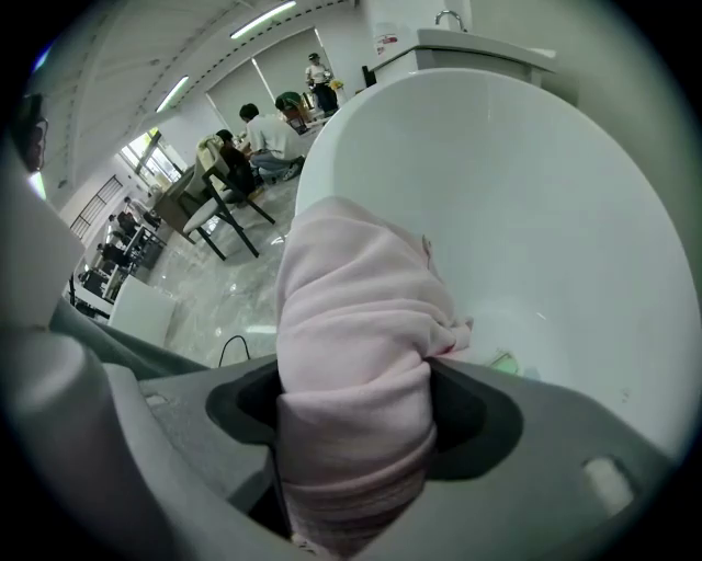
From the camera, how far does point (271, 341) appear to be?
870 mm

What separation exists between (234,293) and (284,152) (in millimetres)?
1551

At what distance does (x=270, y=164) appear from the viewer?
1.634 metres

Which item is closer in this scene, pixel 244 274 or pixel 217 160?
pixel 217 160

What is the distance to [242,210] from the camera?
1.847 meters

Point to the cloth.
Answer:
[358, 319]

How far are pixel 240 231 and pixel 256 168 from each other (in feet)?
6.156

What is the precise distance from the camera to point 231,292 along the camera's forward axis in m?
1.160

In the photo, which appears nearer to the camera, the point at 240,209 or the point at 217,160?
the point at 217,160

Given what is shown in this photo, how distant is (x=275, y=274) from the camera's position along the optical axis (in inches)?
43.45

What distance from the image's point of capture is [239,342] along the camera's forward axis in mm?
922

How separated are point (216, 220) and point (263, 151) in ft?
4.384

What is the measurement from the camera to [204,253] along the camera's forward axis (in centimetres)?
165.9

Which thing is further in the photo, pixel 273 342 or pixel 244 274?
pixel 244 274

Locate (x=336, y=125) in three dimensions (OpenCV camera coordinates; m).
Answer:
(-0.019, -0.177, 0.153)

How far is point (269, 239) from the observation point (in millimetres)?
1326

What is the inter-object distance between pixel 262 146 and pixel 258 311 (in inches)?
69.15

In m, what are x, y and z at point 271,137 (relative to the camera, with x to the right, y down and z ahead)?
(-0.879, -1.506, 1.368)
